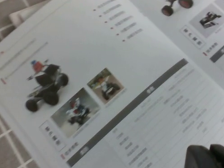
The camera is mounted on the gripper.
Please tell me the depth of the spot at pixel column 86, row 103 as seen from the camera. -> approximately 30.0 centimeters
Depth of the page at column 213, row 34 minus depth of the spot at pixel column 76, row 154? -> approximately 6.6 centimeters
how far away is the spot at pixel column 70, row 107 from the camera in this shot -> approximately 30.0 centimeters
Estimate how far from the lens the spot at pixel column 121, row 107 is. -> approximately 30.0 centimeters
